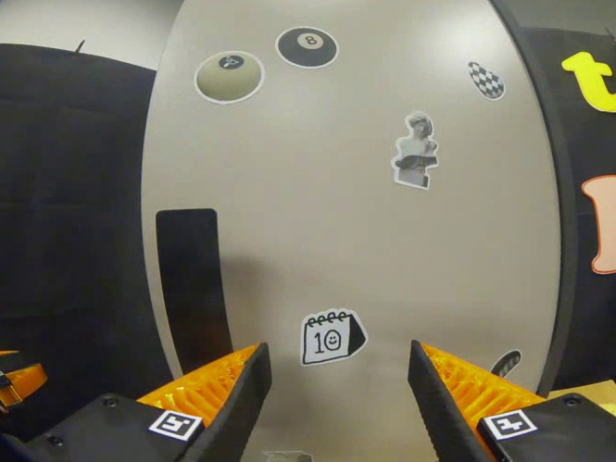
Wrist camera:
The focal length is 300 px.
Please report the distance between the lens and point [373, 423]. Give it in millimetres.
181 mm.
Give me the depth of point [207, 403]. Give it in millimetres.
91 mm.
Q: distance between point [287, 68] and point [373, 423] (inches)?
11.7 in.
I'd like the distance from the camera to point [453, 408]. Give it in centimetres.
7.7 cm.
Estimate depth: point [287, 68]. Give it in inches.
6.6 in.
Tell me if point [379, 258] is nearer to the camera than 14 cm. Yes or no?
No.
